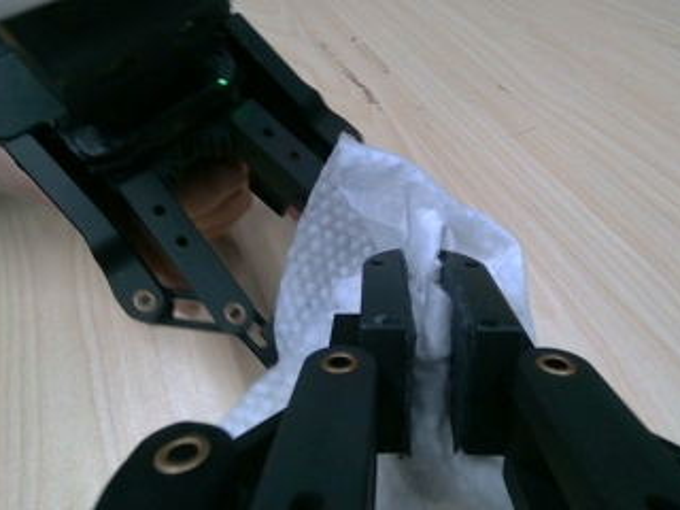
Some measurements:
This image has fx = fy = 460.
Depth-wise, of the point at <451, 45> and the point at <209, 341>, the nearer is the point at <209, 341>.
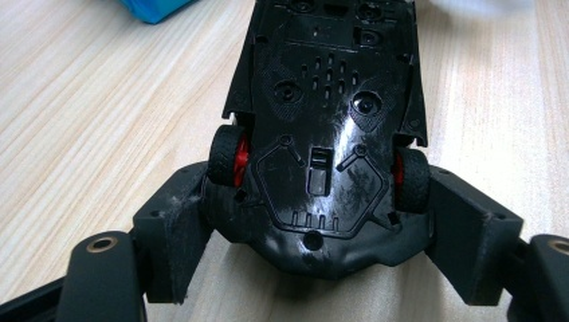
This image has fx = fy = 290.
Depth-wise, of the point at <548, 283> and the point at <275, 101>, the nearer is the point at <548, 283>.
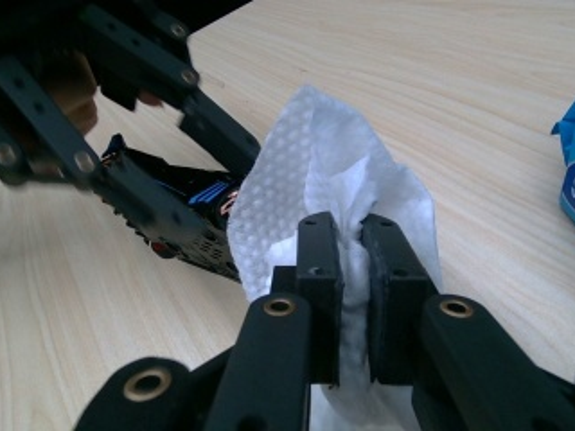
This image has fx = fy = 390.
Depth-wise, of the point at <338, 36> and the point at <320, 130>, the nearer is the point at <320, 130>.
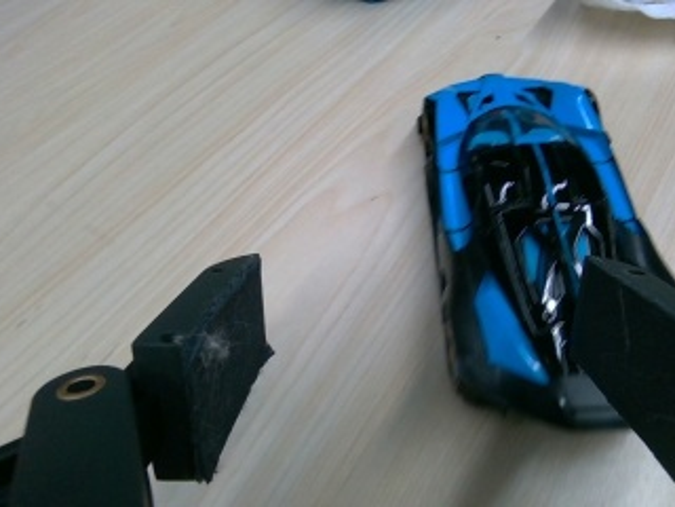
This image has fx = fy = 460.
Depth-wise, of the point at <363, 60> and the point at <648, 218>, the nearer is the point at <648, 218>.
